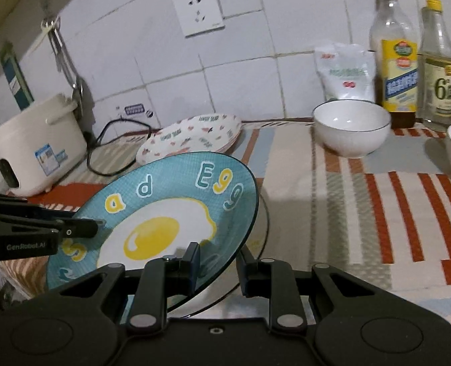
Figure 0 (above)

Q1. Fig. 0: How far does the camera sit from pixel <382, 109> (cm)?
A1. approx. 31.0 centimetres

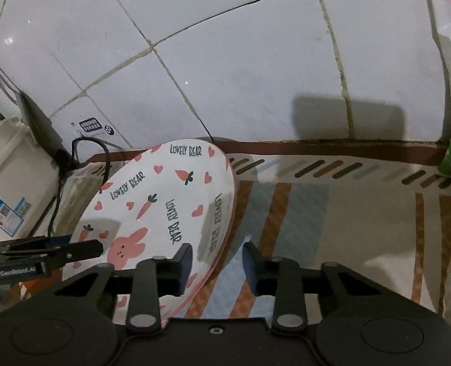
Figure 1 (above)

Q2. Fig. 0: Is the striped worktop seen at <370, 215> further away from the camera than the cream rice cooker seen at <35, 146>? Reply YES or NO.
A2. NO

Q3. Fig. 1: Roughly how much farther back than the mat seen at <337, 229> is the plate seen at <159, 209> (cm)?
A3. approx. 8.6 centimetres

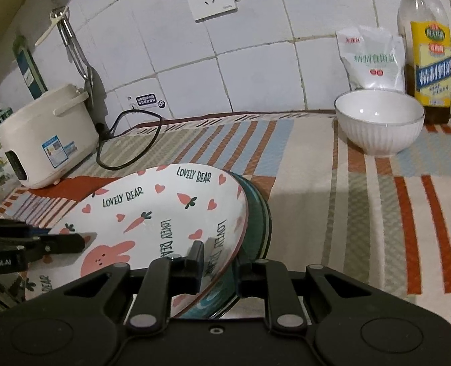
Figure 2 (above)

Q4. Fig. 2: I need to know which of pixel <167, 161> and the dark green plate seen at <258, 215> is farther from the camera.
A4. pixel <167, 161>

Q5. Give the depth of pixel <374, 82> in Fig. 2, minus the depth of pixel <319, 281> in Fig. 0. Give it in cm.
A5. 23.6 centimetres

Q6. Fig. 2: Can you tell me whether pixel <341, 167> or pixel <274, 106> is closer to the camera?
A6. pixel <341, 167>

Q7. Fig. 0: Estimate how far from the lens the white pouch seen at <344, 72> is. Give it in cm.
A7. approx. 38.2 centimetres

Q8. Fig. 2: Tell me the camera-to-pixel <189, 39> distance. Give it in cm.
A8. approx. 42.8 centimetres

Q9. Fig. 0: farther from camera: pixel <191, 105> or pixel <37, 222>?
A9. pixel <191, 105>

